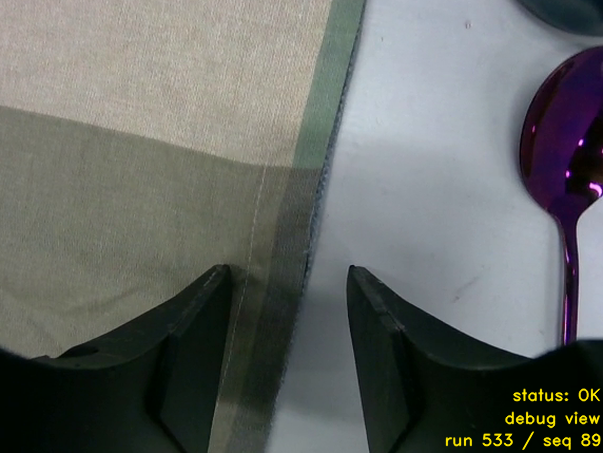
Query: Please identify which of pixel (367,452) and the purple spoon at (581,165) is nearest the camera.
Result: The purple spoon at (581,165)
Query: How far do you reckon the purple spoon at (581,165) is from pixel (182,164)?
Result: 5.1 in
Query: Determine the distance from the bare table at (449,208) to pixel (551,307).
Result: 2.0 in
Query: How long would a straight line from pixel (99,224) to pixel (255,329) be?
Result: 2.6 in
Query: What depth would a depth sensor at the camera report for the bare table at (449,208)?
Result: 5.9 in
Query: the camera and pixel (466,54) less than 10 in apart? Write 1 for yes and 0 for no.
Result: 1
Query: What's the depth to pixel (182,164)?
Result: 5.5 in
